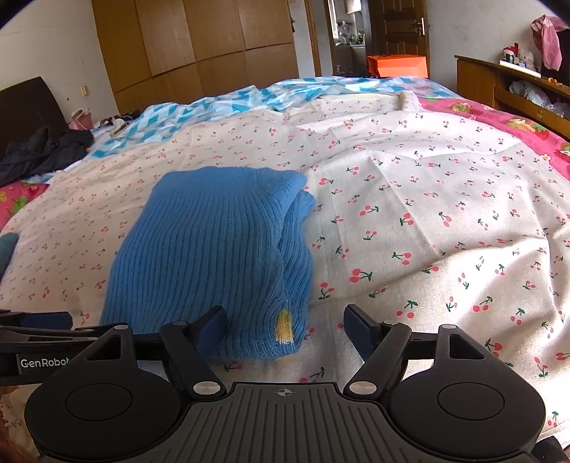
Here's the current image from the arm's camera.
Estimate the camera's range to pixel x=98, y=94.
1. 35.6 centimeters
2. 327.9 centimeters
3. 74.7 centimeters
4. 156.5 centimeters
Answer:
4
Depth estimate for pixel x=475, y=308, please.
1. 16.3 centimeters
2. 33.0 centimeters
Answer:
1
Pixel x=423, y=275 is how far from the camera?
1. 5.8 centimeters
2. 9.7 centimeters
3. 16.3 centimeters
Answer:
3
